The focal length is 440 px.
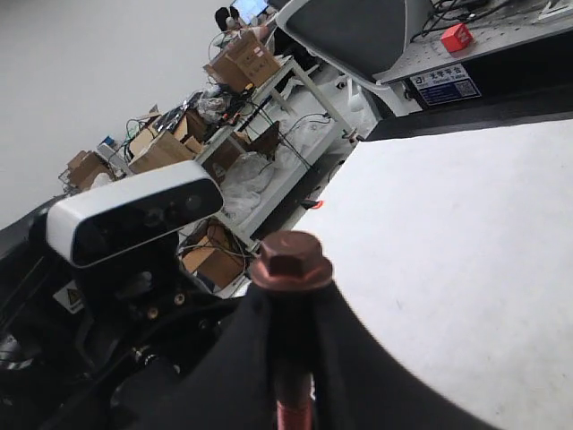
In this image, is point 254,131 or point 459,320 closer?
point 459,320

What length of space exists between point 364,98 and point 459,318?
1198 mm

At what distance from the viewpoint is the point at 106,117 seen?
10.878 feet

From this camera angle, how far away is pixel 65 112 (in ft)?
10.535

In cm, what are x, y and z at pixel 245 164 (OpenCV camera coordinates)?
(-24.4, -18.0, 249.7)

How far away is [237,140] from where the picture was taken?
2.612m

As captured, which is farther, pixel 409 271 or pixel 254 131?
pixel 254 131

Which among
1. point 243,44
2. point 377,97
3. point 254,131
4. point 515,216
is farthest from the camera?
point 254,131

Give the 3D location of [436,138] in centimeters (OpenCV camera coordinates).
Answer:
(22.9, -8.9, 68.0)

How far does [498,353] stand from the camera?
373 millimetres

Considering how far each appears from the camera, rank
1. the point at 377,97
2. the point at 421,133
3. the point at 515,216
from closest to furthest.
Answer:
the point at 515,216
the point at 421,133
the point at 377,97

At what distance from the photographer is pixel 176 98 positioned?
137.20 inches

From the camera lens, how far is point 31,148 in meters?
3.153

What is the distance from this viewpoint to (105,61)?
327.4 cm

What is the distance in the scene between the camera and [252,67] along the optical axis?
2.140 m

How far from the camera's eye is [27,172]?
10.364ft

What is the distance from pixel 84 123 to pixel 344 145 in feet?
6.460

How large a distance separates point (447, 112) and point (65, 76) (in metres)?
3.169

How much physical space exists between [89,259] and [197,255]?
2.041 meters

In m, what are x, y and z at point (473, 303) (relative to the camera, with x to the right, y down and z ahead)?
(0.178, 0.103, 0.425)

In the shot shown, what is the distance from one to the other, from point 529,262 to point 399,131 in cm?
41.9

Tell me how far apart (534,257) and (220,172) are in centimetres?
215.0
